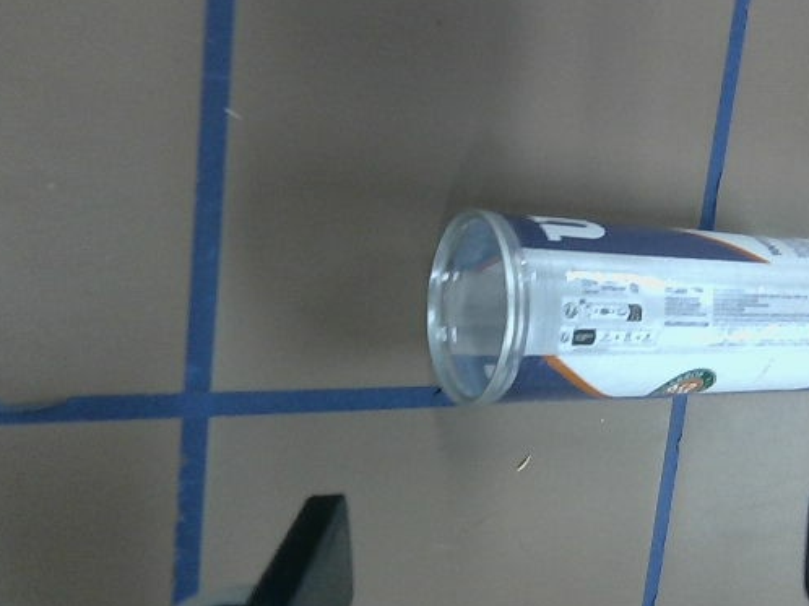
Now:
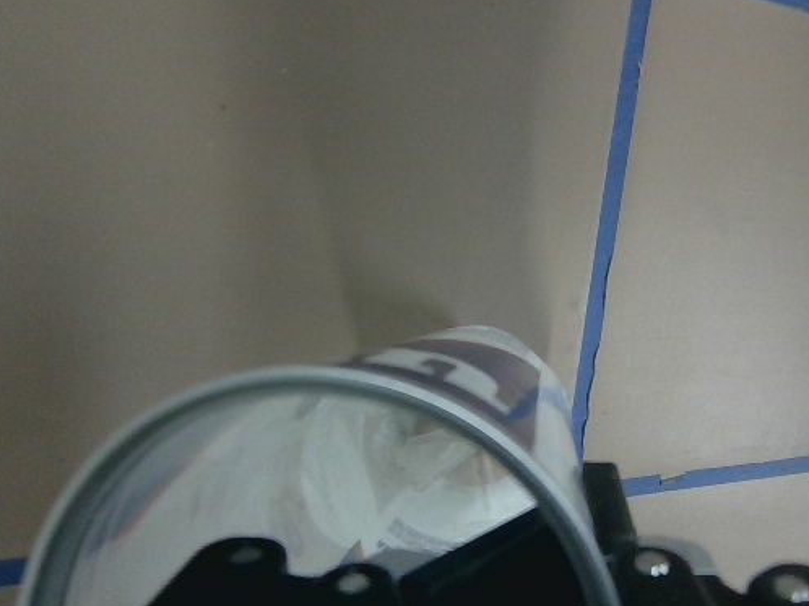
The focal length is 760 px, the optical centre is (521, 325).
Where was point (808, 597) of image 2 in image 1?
on the gripper
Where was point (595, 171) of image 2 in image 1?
[709, 97]
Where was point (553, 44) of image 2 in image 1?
out of view
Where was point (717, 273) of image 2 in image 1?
[805, 195]
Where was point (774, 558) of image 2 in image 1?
out of view
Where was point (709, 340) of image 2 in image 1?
hidden
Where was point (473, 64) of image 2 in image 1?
out of view
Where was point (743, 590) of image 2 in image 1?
on the gripper
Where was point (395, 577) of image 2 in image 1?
on the gripper
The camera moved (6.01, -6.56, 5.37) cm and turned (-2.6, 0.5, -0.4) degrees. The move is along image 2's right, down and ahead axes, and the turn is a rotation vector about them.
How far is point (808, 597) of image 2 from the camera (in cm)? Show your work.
In image 1: it moves with the camera, so can't triangulate
Estimated depth ≈ 10.4 cm
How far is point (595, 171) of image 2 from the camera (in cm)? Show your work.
In image 1: (709, 97)
Lens distortion: small
Without the rotation = (709, 97) rotated by (2.6, -0.5, 0.4) degrees = (706, 61)
Shift in x = 706 - 595 = 111 px
Pixels from centre = 706 - 521 = 185 px
Depth = (focal length * move right - pixels from centre * move ahead) / shift = (760 * 6.01 - 185 * 5.37) / 111 = (4567.6 - 993.45) / 111 = 3574.15 / 111 = 32.2 cm
